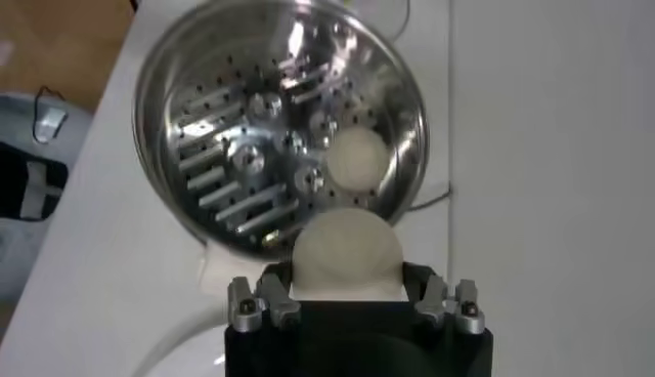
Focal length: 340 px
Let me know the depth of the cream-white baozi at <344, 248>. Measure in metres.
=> Approx. 0.227 metres
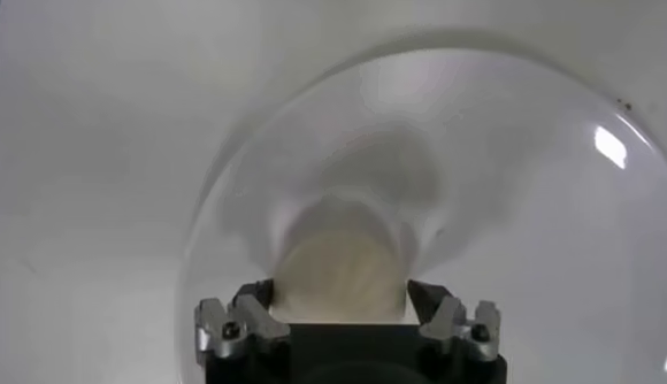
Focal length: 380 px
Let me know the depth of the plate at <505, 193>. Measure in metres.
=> Approx. 0.242 metres
